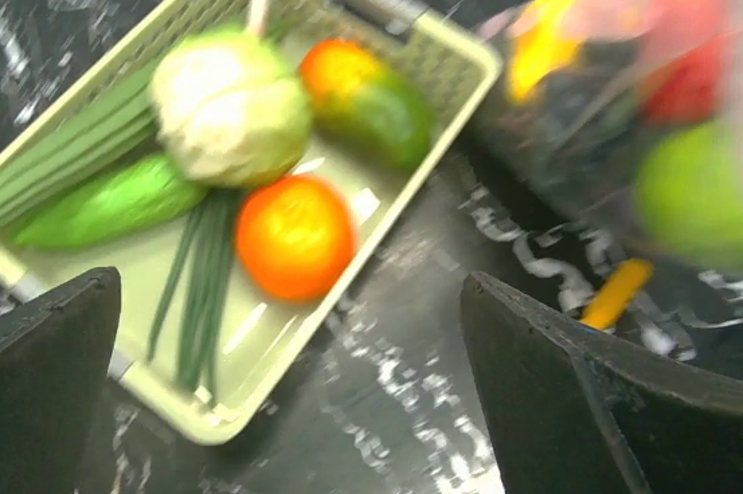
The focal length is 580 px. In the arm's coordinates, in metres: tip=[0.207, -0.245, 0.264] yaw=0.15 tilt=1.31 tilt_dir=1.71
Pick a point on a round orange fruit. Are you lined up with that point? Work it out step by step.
Round orange fruit: pixel (293, 223)
Spot straight below the gripper: (279, 382)
Offset right in the image ~ 0.008 m
Offset up in the image ~ 0.098 m
Image right, in the arm's axes = (cos(yaw), sin(yaw)) = (cos(0.15), sin(0.15)) = (0.989, 0.149)
Image up, in the arm's axes = (-sin(yaw), cos(yaw)) = (-0.149, 0.989)
Move = offset right * image right + offset up * image up = 0.008 * (0.989, 0.149) + 0.098 * (-0.149, 0.989) = (-0.007, 0.098) m
New position = tip + move = (0.207, -0.245) + (-0.007, 0.098) = (0.200, -0.147) m
Length of the move = sqrt((-0.007)**2 + 0.098**2) = 0.098 m
Lined up (within 0.02 m)? 0.098 >= 0.02, so no
